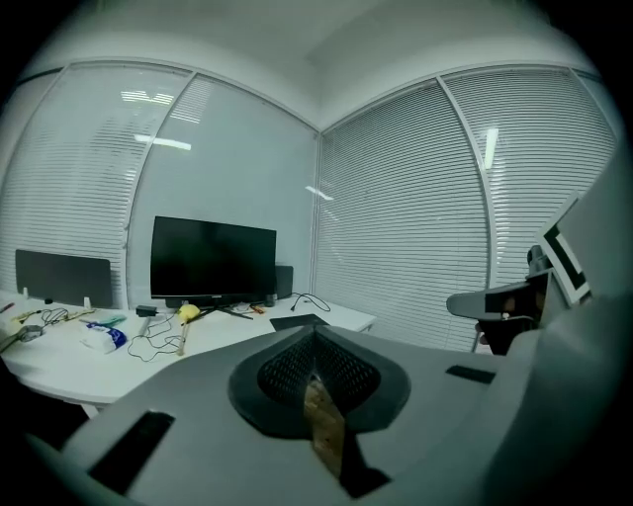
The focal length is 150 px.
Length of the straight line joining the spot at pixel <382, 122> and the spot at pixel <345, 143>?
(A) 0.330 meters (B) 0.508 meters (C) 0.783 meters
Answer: (A)
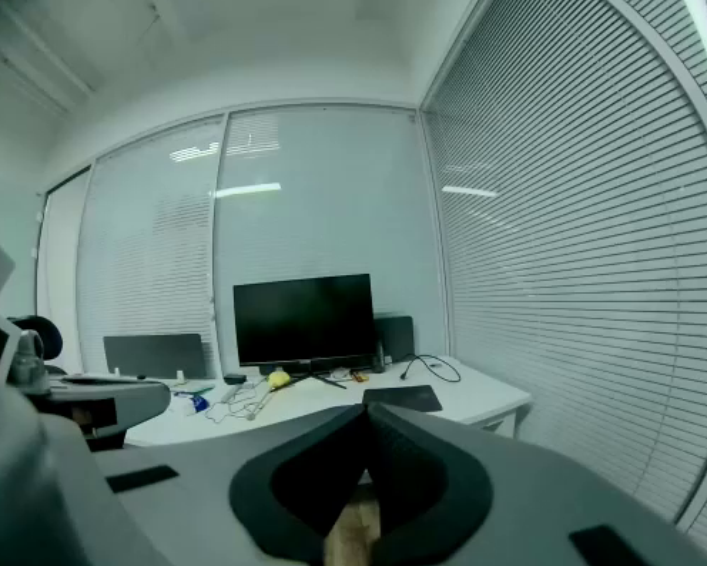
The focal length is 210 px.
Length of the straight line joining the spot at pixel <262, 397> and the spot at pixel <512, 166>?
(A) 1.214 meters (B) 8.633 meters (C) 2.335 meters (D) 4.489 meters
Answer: (A)
